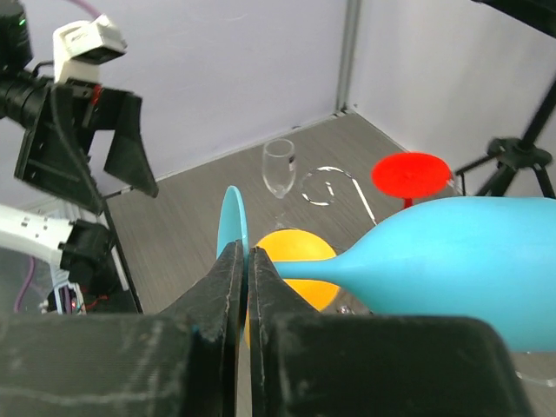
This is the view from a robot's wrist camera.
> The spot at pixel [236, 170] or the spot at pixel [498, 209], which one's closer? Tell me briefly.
It's the spot at pixel [498, 209].
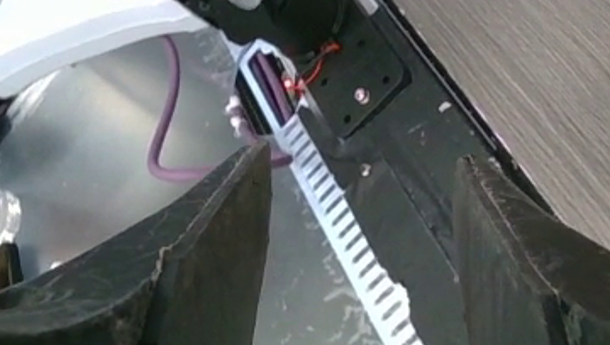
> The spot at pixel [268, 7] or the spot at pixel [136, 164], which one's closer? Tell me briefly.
It's the spot at pixel [268, 7].
